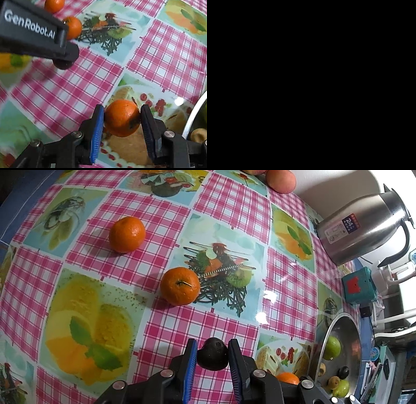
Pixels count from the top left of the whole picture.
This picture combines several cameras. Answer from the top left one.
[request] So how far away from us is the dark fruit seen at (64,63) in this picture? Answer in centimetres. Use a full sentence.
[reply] The dark fruit seen at (64,63) has a depth from the camera of 14.6 centimetres.
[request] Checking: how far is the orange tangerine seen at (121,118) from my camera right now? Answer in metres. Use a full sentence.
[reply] Measured from the camera, the orange tangerine seen at (121,118) is 0.114 metres away.
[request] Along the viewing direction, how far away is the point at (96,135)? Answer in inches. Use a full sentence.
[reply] In this image, the depth of the point at (96,135) is roughly 3.2 inches.
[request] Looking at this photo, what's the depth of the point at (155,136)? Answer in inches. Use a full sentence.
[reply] In camera coordinates, the point at (155,136) has a depth of 2.9 inches.
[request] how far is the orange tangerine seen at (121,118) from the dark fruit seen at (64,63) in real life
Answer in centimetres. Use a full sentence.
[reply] Going straight from the dark fruit seen at (64,63) to the orange tangerine seen at (121,118) covers 8.4 centimetres.
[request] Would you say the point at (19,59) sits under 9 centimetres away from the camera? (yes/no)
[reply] no
